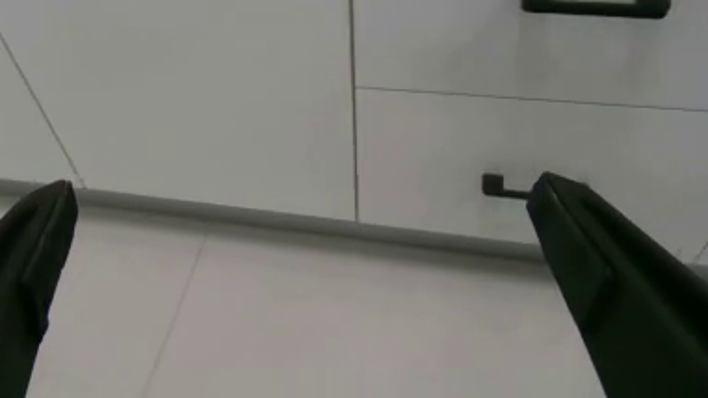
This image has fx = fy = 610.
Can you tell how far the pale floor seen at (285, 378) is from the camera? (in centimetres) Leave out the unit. 74.9
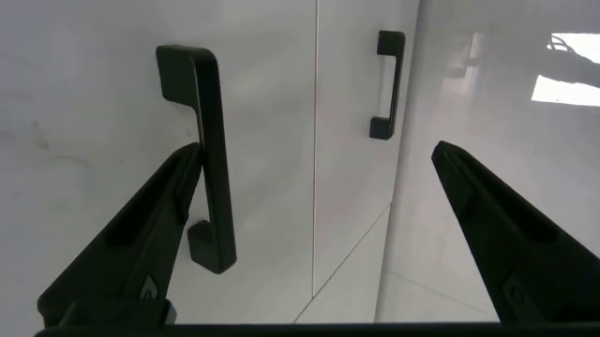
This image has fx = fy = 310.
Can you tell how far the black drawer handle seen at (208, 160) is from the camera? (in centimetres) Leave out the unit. 12.5
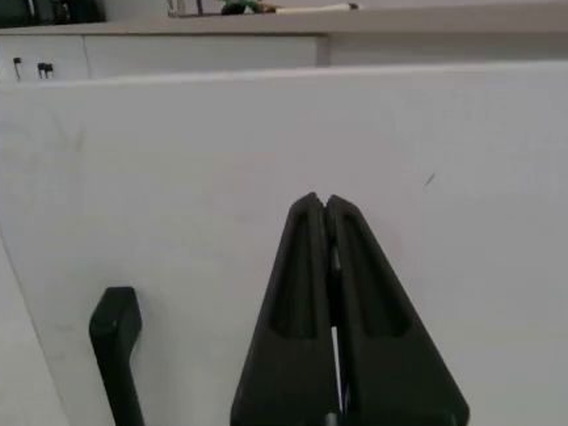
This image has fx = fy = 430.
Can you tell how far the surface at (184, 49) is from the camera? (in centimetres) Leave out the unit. 60.5
